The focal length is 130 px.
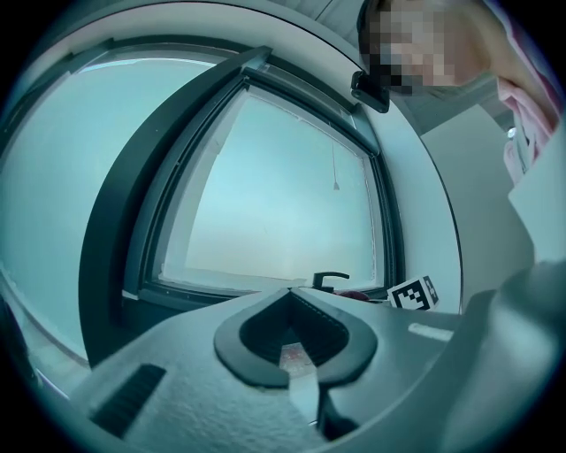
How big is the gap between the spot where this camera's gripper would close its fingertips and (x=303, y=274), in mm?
280

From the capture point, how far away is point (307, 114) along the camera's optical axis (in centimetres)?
50.9

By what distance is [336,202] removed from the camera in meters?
0.507

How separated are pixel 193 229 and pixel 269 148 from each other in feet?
1.147

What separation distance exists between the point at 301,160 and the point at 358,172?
0.391 metres

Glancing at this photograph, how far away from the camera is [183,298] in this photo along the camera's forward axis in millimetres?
183

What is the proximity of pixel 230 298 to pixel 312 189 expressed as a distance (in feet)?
1.345

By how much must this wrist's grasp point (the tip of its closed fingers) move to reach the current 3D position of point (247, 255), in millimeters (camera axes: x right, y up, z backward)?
(-100, -24, -206)

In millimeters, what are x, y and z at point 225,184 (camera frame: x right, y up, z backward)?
(-156, 104, -331)

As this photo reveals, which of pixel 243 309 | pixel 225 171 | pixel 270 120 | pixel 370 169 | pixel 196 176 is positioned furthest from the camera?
pixel 370 169

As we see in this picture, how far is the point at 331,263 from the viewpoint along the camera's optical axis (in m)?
0.425

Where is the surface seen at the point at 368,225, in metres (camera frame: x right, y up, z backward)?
(0.402, -0.007, -0.585)

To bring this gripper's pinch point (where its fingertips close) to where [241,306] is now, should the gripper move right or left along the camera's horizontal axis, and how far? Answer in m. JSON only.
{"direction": "left", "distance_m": 0.036}

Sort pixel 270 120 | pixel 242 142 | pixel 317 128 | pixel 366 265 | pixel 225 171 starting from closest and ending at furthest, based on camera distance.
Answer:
pixel 225 171 < pixel 242 142 < pixel 270 120 < pixel 366 265 < pixel 317 128

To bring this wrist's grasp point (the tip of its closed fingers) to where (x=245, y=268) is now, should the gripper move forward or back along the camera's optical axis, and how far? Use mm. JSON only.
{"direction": "forward", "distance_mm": 196}

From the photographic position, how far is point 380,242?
547mm

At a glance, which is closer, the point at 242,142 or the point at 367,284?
the point at 242,142

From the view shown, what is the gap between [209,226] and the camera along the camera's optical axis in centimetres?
29.1

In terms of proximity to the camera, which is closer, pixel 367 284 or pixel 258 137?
pixel 258 137

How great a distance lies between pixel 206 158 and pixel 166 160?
0.132 metres

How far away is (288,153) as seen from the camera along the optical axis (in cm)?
45.6

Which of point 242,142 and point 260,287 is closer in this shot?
point 260,287

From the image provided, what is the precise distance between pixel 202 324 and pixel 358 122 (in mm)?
1339

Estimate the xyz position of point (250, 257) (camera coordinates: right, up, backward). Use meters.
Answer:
(-0.084, -0.082, -0.318)

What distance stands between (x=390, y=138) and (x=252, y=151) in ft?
2.906

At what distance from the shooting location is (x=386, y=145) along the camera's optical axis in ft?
2.167

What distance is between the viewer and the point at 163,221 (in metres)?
0.204
